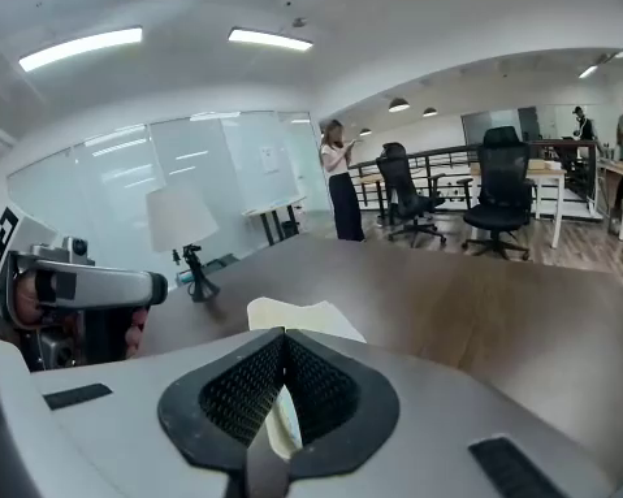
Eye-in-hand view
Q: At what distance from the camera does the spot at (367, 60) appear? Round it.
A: around 259 centimeters
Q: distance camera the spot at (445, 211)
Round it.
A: around 287 centimeters
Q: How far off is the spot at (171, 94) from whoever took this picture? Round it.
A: around 190 centimeters
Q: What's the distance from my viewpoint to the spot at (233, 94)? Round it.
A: around 252 centimeters
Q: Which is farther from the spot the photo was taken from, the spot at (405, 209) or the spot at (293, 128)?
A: the spot at (293, 128)
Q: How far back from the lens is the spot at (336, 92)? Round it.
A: around 329 centimeters
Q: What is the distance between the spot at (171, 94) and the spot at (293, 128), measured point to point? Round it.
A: around 228 centimeters
